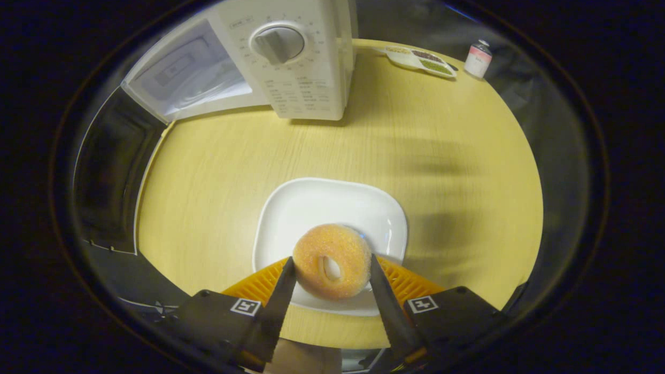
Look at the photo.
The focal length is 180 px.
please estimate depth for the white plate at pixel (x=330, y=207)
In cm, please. 16.4 centimetres
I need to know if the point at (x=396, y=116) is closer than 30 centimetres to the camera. yes
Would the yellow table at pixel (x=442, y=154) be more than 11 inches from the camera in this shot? no
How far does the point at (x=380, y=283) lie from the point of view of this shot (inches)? 3.9 inches
